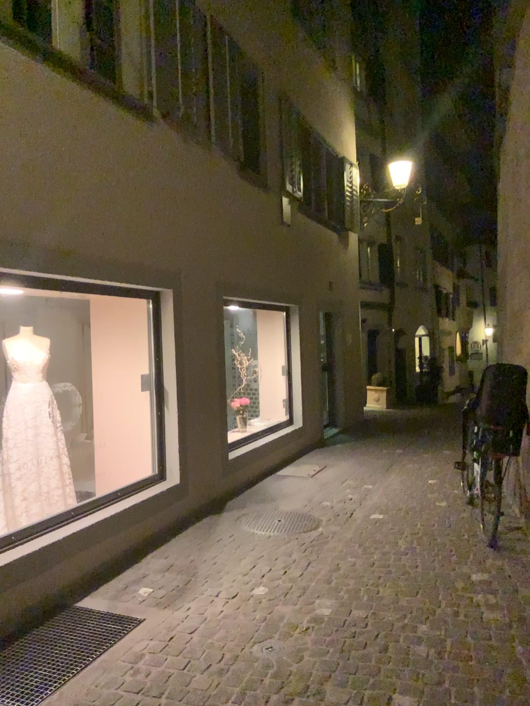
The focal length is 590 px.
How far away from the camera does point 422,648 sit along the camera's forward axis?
114 inches

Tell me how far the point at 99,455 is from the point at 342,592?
2122 millimetres

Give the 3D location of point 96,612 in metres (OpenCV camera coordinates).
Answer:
(-0.98, 1.57, 3.46)

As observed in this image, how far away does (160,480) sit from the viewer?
4965 millimetres

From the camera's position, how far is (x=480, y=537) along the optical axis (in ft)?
13.8

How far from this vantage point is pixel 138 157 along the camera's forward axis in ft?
15.4

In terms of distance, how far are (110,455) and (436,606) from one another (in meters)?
2.63

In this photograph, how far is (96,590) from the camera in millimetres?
3768

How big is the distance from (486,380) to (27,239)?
320 cm

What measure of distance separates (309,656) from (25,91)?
3.54m

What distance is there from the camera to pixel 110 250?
4.32 metres

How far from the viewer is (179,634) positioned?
3.19m

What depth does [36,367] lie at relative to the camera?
4684mm

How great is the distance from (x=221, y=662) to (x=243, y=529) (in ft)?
6.40

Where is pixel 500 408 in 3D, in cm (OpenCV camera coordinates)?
(166, 44, 414)

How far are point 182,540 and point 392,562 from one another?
5.34 feet

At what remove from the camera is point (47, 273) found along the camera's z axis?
12.2 ft

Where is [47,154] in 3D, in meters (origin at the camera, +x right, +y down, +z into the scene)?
(-1.37, -1.20, 3.71)
